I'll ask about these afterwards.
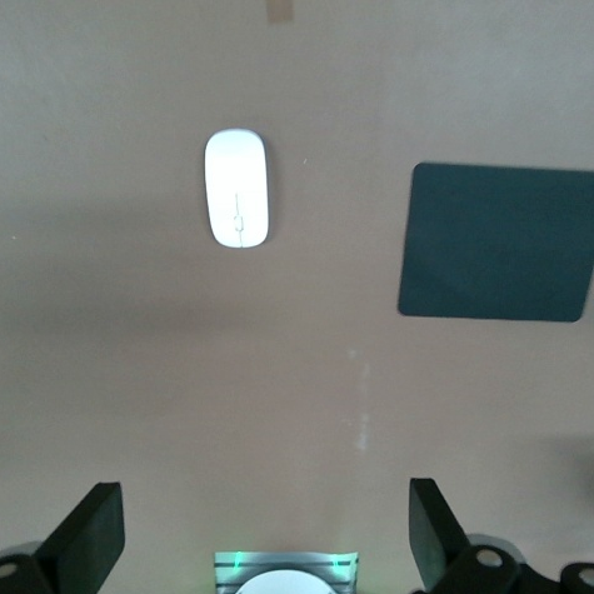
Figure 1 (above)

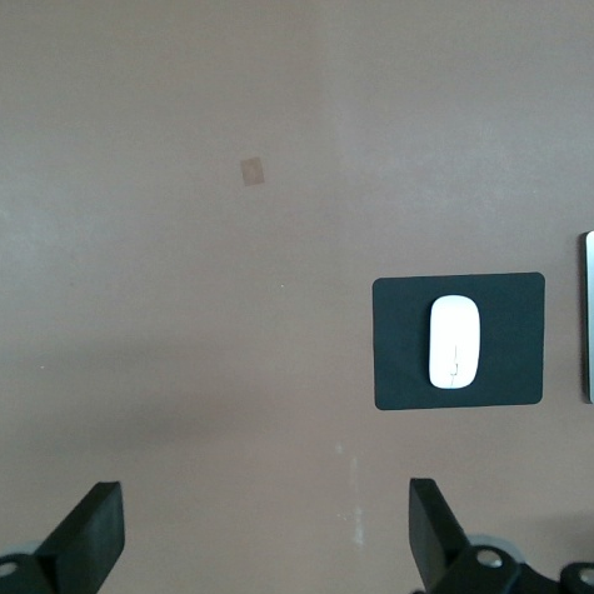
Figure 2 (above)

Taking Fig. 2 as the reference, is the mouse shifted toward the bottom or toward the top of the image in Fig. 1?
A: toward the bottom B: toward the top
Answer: B
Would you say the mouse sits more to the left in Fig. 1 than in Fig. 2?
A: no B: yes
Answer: B
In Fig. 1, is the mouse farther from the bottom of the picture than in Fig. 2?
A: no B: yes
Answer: B
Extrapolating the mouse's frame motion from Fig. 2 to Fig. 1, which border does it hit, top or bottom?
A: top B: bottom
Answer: A
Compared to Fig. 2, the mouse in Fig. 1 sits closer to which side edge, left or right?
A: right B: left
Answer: B
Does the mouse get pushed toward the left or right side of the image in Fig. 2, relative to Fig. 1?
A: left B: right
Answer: B
